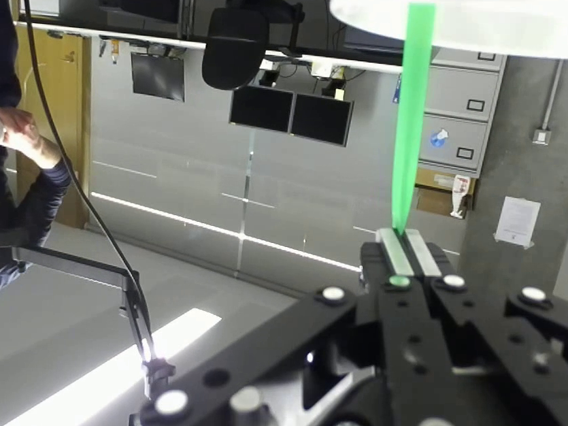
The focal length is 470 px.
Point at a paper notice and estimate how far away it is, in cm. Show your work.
Location: (518, 218)
Edges: (512, 243), (523, 199)
Size in pixels = sqrt((523 - 512)**2 + (243 - 199)**2) = 45 px
Actual size ~ 29.2 cm
Depth = focal length * actual size / size in pixels = 470 * 29.2 / 45 = 305.0 cm
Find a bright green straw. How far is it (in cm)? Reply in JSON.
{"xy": [409, 157], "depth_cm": 16.2}
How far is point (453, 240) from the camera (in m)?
3.208
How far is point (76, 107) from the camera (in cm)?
434.6
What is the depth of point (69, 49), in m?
4.222
